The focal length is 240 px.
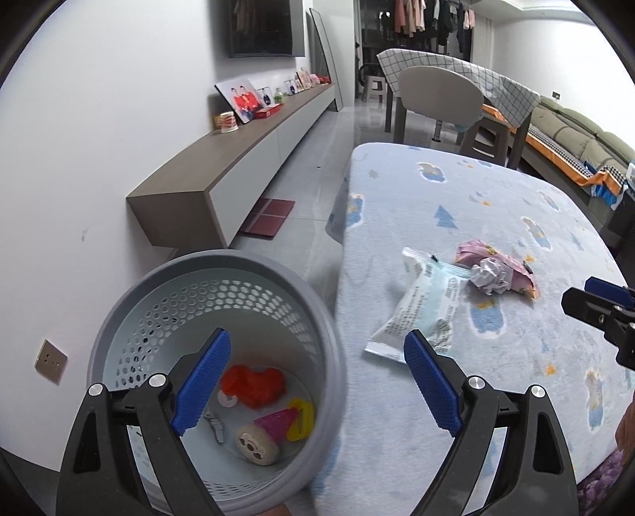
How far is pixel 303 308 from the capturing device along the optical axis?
21.0 centimetres

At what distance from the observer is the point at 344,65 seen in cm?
241.0

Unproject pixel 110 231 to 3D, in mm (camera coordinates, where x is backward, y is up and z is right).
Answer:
(-503, 98, -590)

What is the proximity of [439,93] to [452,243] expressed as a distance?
2.643 ft

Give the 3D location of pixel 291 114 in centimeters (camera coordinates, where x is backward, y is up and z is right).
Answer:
(-101.3, 73.3, -13.0)

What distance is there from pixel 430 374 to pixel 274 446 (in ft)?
1.055

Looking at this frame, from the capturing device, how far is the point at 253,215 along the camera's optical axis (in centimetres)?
104.7

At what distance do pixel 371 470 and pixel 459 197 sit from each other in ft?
1.321

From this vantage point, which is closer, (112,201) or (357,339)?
(357,339)

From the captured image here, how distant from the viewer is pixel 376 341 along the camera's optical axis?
187 millimetres

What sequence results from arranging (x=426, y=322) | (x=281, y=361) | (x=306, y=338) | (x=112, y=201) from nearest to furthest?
(x=426, y=322) → (x=306, y=338) → (x=281, y=361) → (x=112, y=201)

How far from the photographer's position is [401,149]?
19.42 inches

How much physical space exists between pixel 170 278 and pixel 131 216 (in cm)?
54.1

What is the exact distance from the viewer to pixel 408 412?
0.153m

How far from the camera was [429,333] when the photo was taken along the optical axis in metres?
0.174

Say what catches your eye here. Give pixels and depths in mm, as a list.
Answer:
- crumpled red scrap (254, 387): 341 mm
- basket (238, 266): 250 mm

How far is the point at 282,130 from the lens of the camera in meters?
0.943

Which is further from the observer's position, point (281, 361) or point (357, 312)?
point (281, 361)
